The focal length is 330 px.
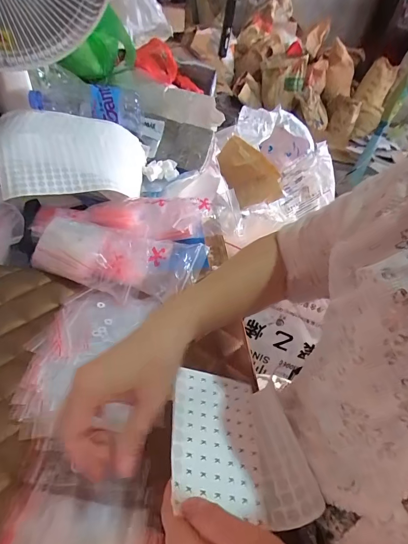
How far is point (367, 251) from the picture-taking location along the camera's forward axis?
0.787 ft

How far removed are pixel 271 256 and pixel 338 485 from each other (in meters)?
0.21

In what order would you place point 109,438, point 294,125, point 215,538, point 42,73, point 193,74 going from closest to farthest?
point 215,538, point 109,438, point 42,73, point 193,74, point 294,125

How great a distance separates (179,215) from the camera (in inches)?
18.45

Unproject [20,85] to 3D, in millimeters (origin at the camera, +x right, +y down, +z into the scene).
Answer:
(-332, -337, 592)

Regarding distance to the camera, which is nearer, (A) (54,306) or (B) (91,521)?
(B) (91,521)

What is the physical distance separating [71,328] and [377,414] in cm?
32.7

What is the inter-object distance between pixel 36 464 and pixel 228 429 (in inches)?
6.81

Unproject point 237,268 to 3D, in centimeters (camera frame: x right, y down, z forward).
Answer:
(3.5, -0.4, 34.6)

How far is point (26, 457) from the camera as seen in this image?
0.29 m

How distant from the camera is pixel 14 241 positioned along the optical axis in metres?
0.46

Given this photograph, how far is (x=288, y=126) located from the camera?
1.74 metres

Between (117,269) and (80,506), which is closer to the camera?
(80,506)

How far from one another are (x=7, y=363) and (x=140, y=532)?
0.749ft

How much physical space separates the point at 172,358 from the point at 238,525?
11.5cm

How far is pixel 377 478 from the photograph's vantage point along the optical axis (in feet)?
0.66

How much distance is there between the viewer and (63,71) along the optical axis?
2.211 feet

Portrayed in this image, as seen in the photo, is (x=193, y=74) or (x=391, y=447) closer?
(x=391, y=447)

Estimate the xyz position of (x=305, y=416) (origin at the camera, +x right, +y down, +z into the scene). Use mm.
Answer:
(92, 131, 297)

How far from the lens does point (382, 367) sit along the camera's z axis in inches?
8.20

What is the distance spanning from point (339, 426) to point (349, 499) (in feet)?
0.14

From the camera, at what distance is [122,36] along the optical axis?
70.9 cm

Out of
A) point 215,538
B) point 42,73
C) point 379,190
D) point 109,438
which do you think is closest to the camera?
point 215,538
